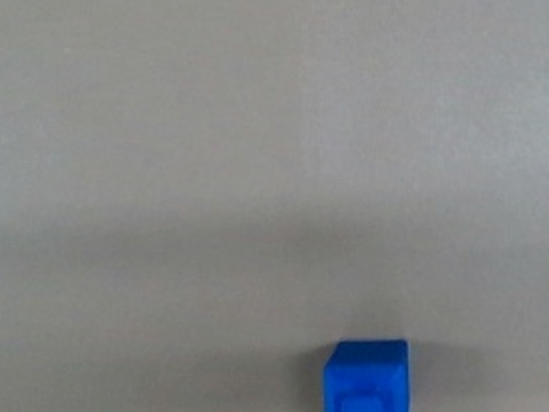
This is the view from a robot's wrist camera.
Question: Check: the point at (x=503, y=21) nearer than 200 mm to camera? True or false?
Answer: false

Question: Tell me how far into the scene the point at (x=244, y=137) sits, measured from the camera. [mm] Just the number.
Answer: 499

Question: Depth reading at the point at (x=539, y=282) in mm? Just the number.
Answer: 466

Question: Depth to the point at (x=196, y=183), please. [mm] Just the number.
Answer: 507

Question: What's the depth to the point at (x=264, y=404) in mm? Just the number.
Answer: 506

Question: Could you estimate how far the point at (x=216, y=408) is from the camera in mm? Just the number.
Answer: 512

